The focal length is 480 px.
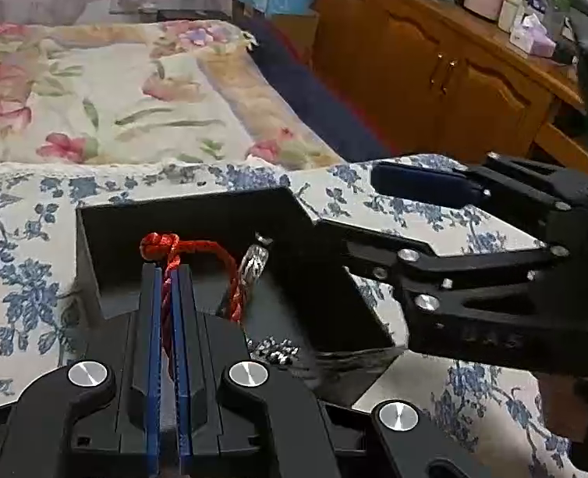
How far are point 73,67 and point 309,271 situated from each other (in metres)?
0.98

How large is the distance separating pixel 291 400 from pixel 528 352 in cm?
10.7

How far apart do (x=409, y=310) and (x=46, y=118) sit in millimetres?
877

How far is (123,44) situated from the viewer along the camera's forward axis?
1135 millimetres

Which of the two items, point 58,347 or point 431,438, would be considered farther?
point 58,347

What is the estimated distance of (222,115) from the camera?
39.45 inches

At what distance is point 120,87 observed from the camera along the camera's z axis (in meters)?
0.99

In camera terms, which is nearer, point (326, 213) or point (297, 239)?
point (297, 239)

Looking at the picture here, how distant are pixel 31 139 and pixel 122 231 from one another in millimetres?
661

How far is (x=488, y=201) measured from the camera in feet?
0.76

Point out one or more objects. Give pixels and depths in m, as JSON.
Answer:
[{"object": "tray", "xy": [183, 209], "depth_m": 0.262}]

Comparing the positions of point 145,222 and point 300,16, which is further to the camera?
point 300,16

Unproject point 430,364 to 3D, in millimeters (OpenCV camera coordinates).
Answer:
(93, 83, 303)

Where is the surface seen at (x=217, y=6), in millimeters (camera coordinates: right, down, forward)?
(-325, -1078, 2036)

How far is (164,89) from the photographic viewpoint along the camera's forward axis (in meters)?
1.03

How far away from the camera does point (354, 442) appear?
78 mm

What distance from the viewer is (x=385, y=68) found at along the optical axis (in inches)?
65.39

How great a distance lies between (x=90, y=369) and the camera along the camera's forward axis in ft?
0.26
